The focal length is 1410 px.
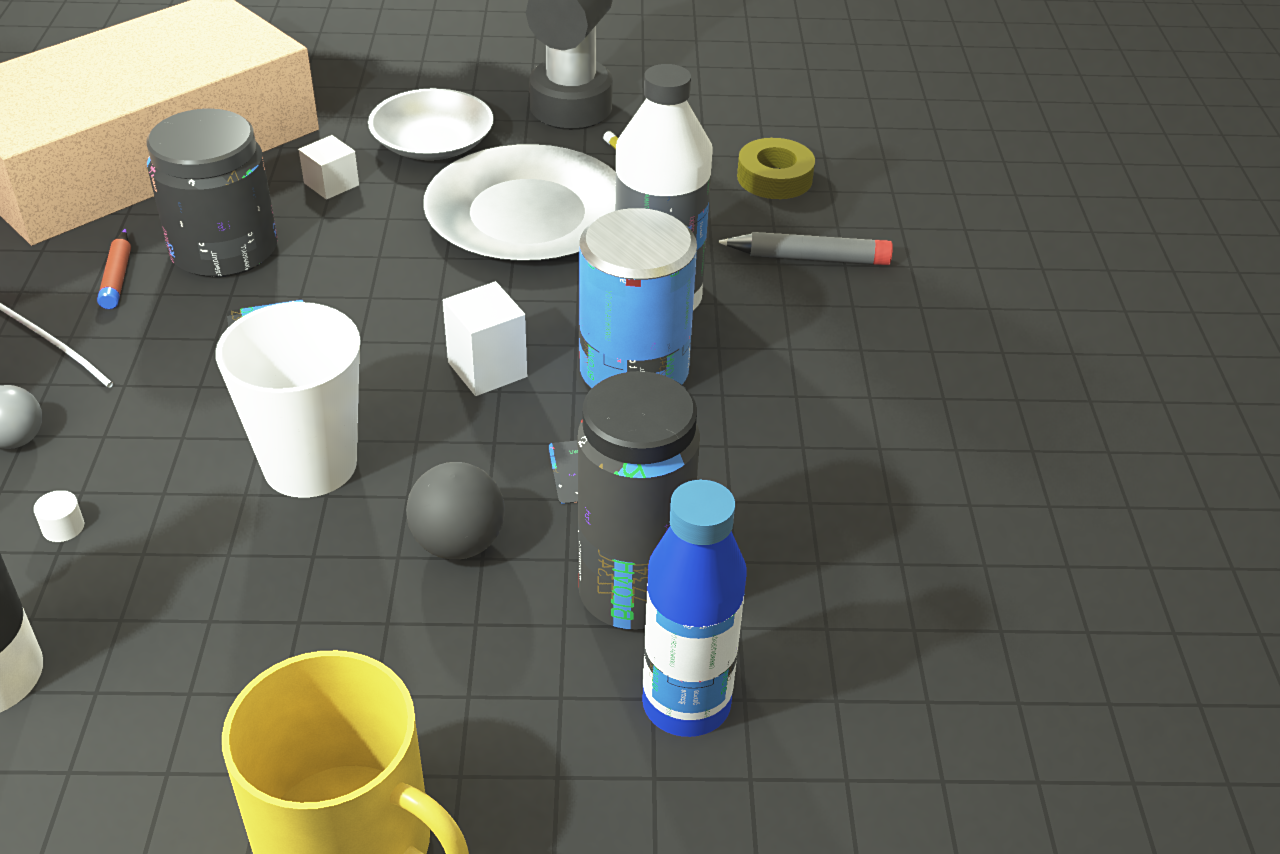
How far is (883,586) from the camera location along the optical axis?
821mm

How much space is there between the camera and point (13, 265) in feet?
3.36

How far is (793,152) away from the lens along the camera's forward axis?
1.13 meters

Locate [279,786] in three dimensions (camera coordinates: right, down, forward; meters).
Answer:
(-0.179, 0.178, 0.698)

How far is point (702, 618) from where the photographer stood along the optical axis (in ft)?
2.21

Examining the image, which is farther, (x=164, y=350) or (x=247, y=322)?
(x=164, y=350)

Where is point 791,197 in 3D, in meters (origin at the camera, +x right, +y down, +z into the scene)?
(0.120, -0.182, 1.117)

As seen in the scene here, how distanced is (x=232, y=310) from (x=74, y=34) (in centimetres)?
46.0

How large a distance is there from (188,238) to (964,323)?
21.81 inches

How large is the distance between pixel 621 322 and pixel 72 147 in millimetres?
448

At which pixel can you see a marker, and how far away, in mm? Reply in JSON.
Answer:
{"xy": [114, 272], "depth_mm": 1000}

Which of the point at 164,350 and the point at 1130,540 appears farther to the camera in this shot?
the point at 164,350

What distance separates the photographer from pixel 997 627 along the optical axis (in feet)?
2.63

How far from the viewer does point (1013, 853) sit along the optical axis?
2.283ft

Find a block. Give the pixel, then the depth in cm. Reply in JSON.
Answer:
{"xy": [485, 338], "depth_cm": 90.7}

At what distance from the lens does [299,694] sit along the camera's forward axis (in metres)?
0.67

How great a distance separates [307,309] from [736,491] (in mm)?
284

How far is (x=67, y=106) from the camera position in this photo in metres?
1.05

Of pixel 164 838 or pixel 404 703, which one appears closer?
pixel 404 703
